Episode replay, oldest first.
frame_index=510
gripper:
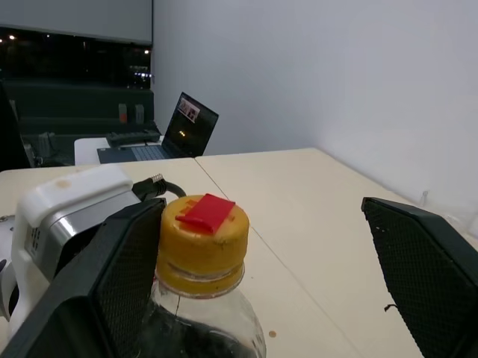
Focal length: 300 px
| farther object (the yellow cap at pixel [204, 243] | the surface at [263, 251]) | The surface at [263, 251]. |
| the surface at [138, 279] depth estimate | 7 centimetres. |
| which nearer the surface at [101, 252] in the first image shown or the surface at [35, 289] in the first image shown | The surface at [101, 252] in the first image shown. |
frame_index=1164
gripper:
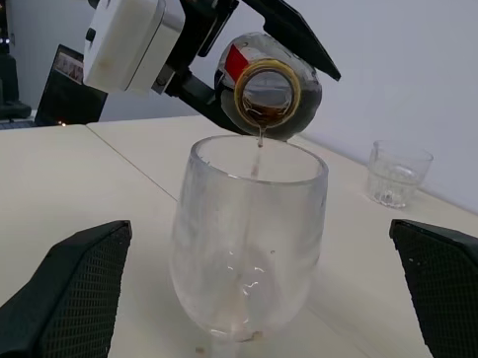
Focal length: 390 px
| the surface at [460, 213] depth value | 64 centimetres. |
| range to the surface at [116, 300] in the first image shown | 6 centimetres. |
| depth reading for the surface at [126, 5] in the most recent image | 15 centimetres. |
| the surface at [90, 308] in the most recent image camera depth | 7 centimetres. |
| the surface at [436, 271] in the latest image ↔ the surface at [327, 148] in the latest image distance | 74 centimetres. |
